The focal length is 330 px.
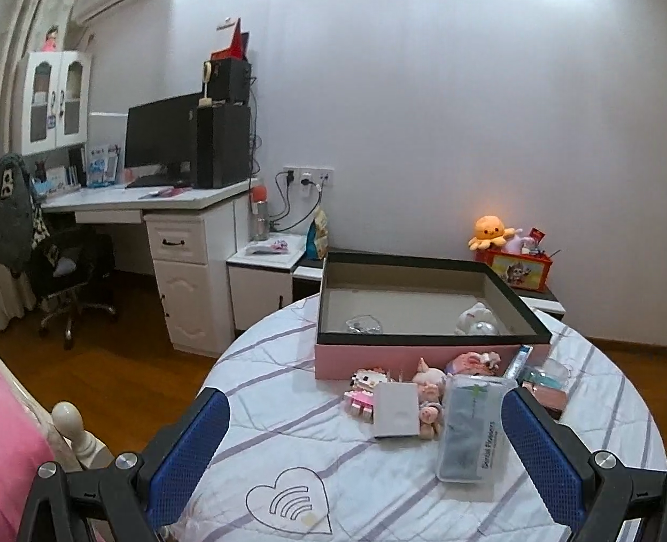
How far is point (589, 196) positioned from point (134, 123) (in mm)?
2415

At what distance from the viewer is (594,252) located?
1341 mm

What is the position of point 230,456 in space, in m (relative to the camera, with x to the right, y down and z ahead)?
(-0.090, 0.153, 0.236)

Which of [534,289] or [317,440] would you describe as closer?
[317,440]

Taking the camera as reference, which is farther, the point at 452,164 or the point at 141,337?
the point at 141,337

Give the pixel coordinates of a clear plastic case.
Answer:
[471,434]

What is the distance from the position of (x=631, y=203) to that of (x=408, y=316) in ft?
5.564

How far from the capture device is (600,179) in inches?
47.55

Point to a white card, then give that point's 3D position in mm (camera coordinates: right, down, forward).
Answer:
(396, 408), at (54, 121, 269)

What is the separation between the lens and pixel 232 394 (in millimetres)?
306

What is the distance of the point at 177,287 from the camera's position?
1286 mm

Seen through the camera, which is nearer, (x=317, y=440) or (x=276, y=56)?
(x=317, y=440)

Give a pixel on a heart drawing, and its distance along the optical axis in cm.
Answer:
(287, 502), 20.1 cm

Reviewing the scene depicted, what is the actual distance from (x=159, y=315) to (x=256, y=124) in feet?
3.840

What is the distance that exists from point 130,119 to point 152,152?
0.907ft

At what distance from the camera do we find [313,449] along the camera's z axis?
250mm

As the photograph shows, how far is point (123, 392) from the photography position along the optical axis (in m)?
1.148

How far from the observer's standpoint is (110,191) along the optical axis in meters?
1.488

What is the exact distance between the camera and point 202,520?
0.178 meters

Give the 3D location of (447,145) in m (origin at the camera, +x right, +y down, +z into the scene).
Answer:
(0.503, -0.582, 1.359)

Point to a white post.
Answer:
(68, 418)
